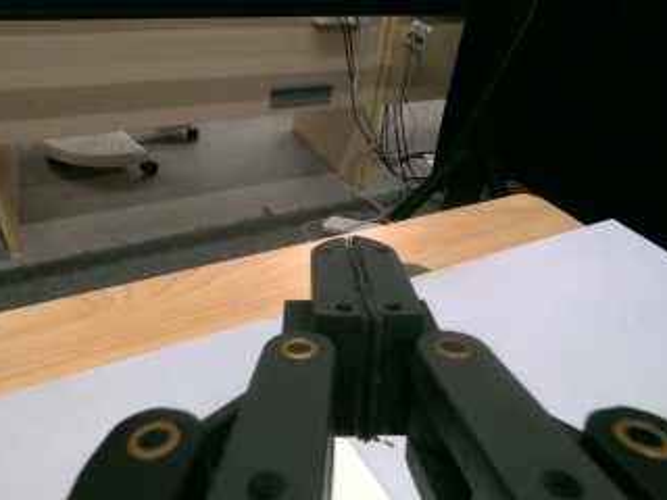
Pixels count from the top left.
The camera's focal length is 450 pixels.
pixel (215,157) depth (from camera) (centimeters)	189
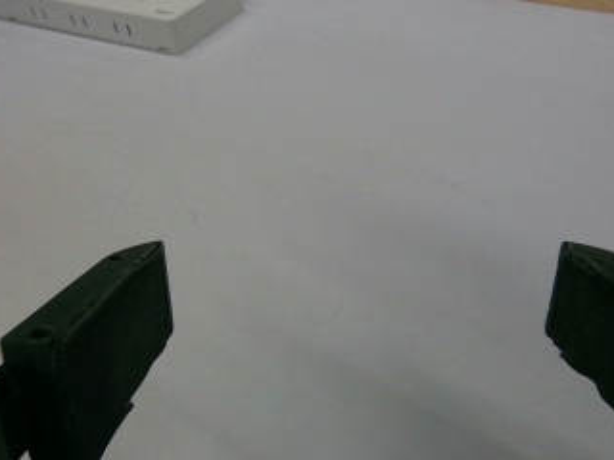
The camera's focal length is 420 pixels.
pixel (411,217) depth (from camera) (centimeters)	18
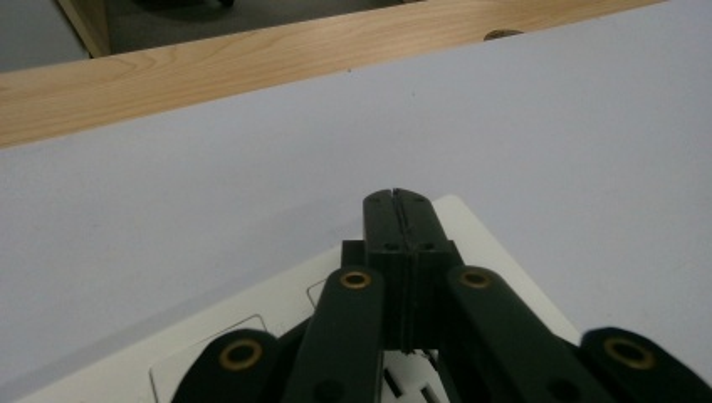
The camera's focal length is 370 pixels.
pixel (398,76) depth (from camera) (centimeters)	21
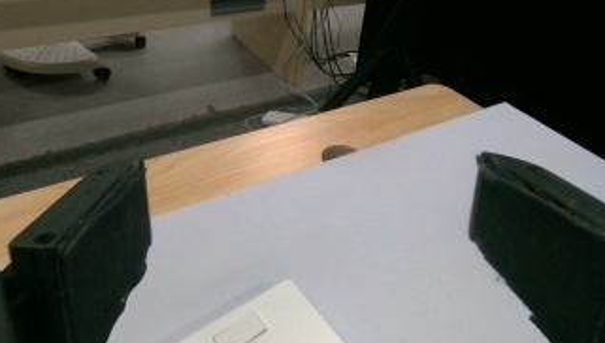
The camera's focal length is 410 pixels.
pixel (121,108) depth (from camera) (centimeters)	154
